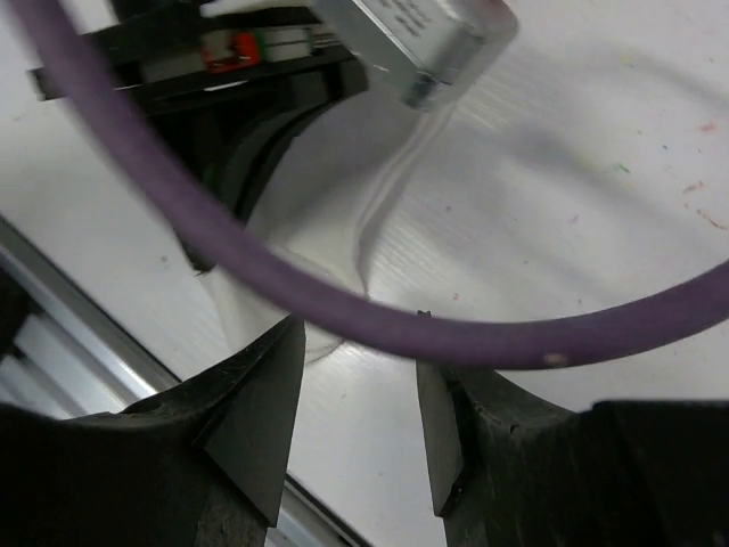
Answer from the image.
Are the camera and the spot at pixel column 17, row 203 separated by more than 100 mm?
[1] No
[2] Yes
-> 2
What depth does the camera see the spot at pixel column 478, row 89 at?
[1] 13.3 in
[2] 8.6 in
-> 2
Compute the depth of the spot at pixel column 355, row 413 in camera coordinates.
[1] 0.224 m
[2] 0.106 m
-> 1
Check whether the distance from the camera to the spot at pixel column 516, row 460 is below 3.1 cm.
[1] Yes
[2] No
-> 2
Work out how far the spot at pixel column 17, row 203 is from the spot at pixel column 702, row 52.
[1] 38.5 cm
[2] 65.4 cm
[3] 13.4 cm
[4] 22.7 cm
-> 1
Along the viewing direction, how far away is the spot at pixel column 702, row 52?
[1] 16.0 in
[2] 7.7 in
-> 2
